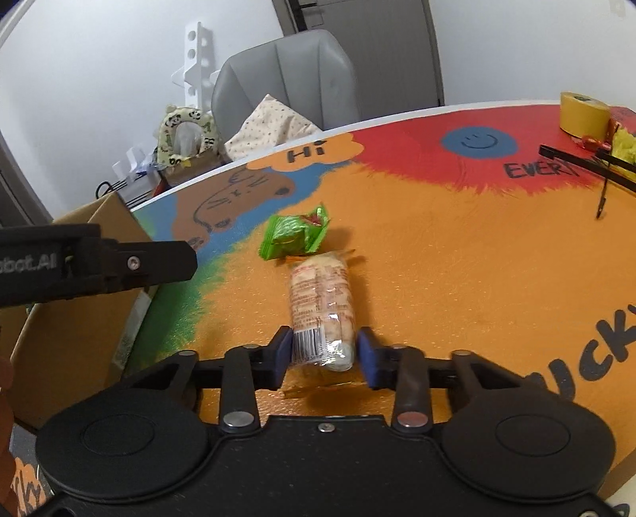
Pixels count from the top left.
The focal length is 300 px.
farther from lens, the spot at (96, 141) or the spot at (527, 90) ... the spot at (96, 141)
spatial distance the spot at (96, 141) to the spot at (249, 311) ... 2.251 m
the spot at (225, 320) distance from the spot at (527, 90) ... 1.185 m
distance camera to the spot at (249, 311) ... 0.206 m
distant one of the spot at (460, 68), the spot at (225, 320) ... the spot at (460, 68)
